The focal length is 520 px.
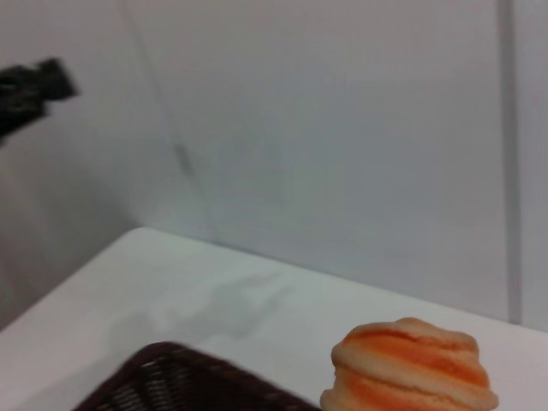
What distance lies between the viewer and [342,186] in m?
0.543

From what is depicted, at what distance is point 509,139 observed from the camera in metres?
0.412

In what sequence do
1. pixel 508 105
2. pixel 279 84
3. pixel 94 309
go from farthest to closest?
pixel 94 309 → pixel 279 84 → pixel 508 105

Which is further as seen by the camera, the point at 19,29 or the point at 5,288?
the point at 5,288

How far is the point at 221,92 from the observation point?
56.2cm

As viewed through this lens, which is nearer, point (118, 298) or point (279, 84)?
point (279, 84)

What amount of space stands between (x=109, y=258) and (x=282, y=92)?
43.9 centimetres

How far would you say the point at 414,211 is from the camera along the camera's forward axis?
0.509 metres

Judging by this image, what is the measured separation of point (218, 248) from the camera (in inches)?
29.65

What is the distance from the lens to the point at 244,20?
0.486 meters

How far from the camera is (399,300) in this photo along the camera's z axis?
0.588m

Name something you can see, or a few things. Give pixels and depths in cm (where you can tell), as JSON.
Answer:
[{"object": "basket", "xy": [185, 381], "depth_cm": 47.4}, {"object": "long bread", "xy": [411, 368]}]

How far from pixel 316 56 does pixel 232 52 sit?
0.098 metres

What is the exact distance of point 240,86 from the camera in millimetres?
540

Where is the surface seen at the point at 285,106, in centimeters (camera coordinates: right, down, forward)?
(0.6, -10.1, 52.1)

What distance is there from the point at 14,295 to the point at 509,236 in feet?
2.972

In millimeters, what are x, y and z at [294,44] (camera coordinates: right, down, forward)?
(13, -147, 471)

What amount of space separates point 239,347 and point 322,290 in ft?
0.396
